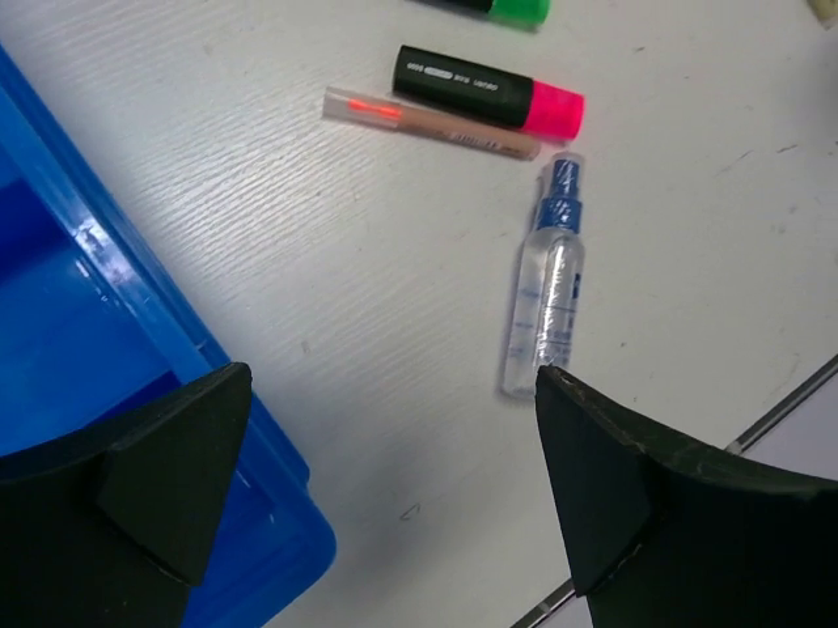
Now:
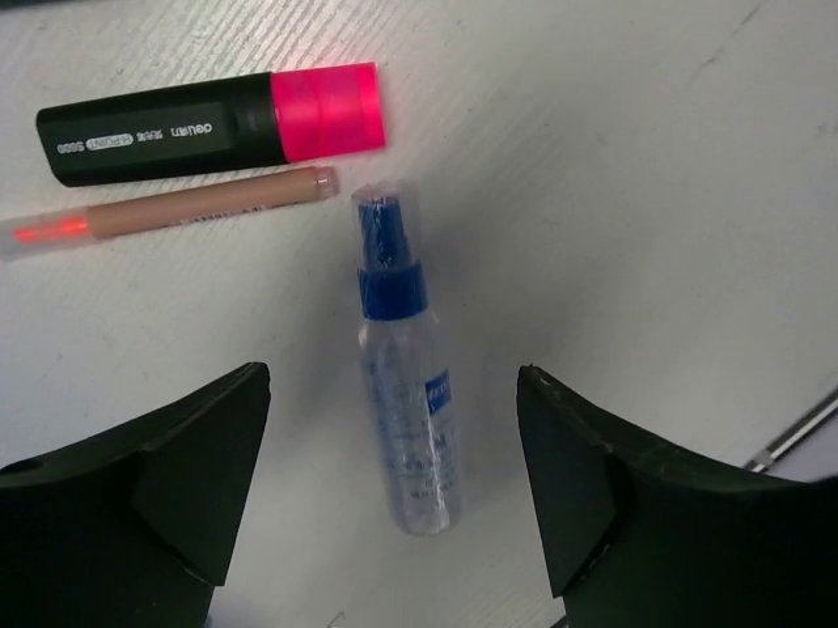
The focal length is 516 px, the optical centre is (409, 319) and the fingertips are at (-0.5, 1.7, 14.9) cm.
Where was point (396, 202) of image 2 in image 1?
[576, 166]
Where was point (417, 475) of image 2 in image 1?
[546, 343]
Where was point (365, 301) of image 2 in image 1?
[542, 216]
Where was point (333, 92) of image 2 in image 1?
[562, 100]
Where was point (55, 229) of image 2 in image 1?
[377, 108]
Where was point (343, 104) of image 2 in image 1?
[565, 107]
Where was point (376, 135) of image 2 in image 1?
[573, 131]
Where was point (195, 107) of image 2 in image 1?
[491, 77]
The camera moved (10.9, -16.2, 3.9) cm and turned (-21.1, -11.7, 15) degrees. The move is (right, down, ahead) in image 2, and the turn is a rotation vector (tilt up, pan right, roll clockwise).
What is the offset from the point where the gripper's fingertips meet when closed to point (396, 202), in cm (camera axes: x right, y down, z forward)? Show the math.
Same point in image 1: (576, 166)
Lens distortion: small
With the camera's turn undone = (576, 166) rotated by (21.1, 11.7, -15) degrees = (668, -182)
Shift in y = -182 − 202 = -384 px
Pixels from centre = -182 − 319 = -501 px
Depth = (focal length × move down − pixels from centre × move ahead) ÷ shift = (516 × (-16.2) − (-501) × 3.9) ÷ (-384) = (-8359.2 − (-1953.9)) ÷ (-384) = -6405.3 ÷ (-384) = 16.7 cm
Right of the camera = (x − centre x) × depth ÷ focal length = (396 − 409) × 16.7 ÷ 516 = -0.4 cm
Down from the camera = (y − centre y) × depth ÷ focal length = (202 − 319) × 16.7 ÷ 516 = -3.8 cm
From the fingertips = (right, down, depth) − fingertips = (-0.4, -3.8, 16.7) − (-0.5, 1.7, 14.9) = (0.1, -5.5, 1.8) cm
Is that point where the fingertips would close? no
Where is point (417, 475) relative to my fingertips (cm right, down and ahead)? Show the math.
Same point in image 1: (546, 343)
Lens distortion: small
With the camera's turn undone = (546, 343) rotated by (21.1, 11.7, -15) degrees = (656, 83)
Shift in y = 83 − 475 = -392 px
Pixels from centre = 83 − 319 = -236 px
Depth = (focal length × move down − pixels from centre × move ahead) ÷ shift = (516 × (-16.2) − (-236) × 3.9) ÷ (-392) = (-8359.2 − (-920.4)) ÷ (-392) = -7438.8 ÷ (-392) = 19.0 cm
Right of the camera = (x − centre x) × depth ÷ focal length = (417 − 409) × 19.0 ÷ 516 = 0.3 cm
Down from the camera = (y − centre y) × depth ÷ focal length = (475 − 319) × 19.0 ÷ 516 = 5.7 cm
From the fingertips = (right, down, depth) − fingertips = (0.3, 5.7, 19.0) − (-0.5, 1.7, 14.9) = (0.8, 4.0, 4.1) cm
Is that point where the fingertips would close? no
